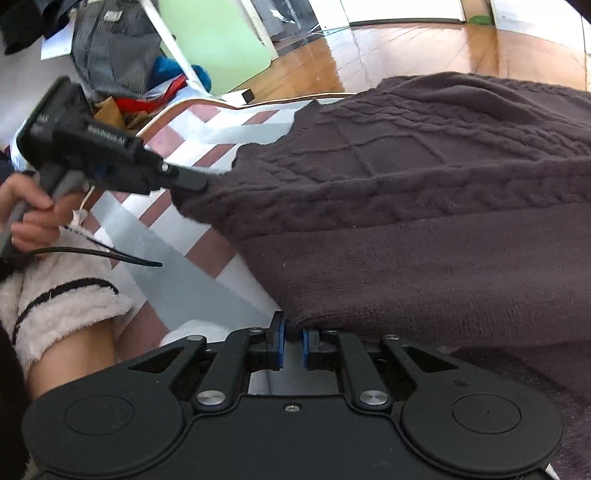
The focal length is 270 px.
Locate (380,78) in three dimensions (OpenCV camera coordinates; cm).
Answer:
(17.9, -36.0, 45.0)

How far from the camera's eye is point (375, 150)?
26.4 cm

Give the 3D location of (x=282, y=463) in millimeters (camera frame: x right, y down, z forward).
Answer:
(-2, 36, 39)

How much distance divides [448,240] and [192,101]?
2.103ft

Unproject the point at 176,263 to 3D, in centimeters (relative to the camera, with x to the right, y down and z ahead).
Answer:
(-13.3, 0.6, 30.1)

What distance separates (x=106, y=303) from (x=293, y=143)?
0.285 meters

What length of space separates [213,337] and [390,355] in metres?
0.176

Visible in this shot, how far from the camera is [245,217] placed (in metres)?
0.216

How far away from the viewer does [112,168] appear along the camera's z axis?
20.4 cm

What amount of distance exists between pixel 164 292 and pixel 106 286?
6.8 cm

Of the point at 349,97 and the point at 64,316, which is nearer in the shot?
the point at 64,316

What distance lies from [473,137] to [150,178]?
1.023ft

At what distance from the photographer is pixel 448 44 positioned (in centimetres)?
51.6

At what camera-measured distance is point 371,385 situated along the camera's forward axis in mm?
62

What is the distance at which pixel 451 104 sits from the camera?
0.842 feet

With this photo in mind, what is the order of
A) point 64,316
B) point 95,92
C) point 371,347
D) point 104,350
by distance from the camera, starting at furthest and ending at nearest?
1. point 95,92
2. point 104,350
3. point 64,316
4. point 371,347

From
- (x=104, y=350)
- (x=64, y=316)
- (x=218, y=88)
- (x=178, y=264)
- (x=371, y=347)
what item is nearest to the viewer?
(x=371, y=347)

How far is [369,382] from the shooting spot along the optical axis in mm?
63

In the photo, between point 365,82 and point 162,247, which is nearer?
point 162,247

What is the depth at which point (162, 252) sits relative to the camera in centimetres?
32.5

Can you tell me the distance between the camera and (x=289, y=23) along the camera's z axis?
66.22 inches

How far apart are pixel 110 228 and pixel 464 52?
3.006 ft

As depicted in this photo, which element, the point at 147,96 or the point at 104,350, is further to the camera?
the point at 147,96
